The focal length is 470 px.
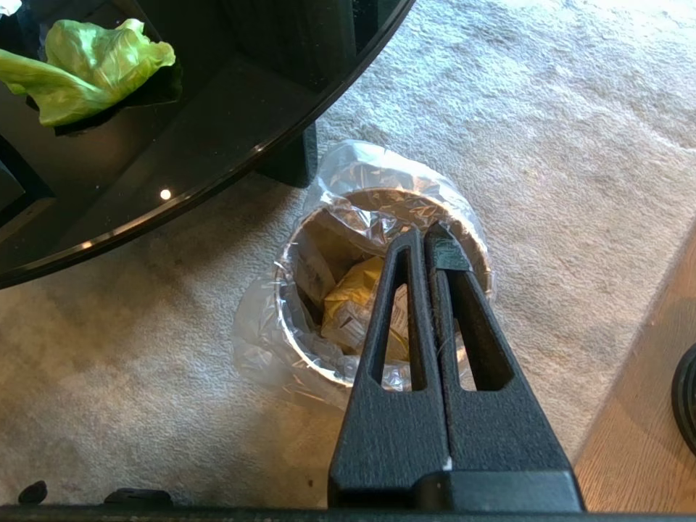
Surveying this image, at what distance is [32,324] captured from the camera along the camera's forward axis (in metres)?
0.79

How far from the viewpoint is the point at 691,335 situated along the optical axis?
2.200 ft

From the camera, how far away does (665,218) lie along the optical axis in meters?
0.73

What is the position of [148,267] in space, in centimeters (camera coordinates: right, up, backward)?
(-32.4, -1.2, -79.8)

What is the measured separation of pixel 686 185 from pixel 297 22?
715 millimetres

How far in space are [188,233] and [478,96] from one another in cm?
56.5

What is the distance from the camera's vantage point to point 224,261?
0.79 metres

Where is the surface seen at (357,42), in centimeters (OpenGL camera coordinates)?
(0.8, 17.1, -36.6)

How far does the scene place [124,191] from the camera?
1.124ft

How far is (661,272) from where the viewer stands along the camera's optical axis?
0.70 metres

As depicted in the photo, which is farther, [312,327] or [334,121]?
[334,121]

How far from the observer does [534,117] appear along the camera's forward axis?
81.1 cm

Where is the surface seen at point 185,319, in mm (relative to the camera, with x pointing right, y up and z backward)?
(-253, -93, -761)

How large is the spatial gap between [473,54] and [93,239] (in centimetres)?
77.4

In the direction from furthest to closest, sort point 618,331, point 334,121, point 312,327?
point 334,121, point 618,331, point 312,327

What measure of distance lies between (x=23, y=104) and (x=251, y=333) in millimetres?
259

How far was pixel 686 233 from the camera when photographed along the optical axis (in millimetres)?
715

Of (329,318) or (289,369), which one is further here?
(329,318)

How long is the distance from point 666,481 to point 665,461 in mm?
27

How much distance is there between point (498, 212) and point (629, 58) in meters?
0.41

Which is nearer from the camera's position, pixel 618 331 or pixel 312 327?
pixel 312 327

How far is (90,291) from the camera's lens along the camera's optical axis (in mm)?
798

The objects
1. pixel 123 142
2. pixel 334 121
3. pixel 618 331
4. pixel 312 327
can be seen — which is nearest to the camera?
pixel 123 142
